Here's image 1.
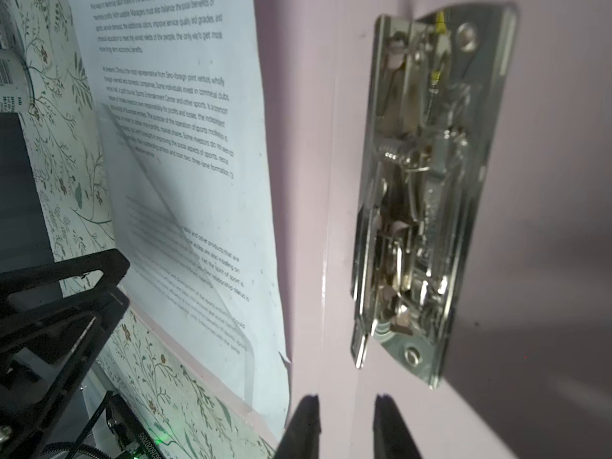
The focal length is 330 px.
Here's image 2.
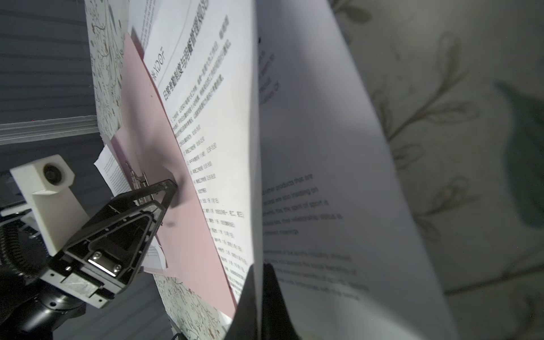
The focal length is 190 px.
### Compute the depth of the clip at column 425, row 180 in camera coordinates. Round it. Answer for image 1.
9cm

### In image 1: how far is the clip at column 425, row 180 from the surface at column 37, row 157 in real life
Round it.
50cm

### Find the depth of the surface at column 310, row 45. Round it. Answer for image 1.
11cm

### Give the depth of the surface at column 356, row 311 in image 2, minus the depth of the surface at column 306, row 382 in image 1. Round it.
-7cm

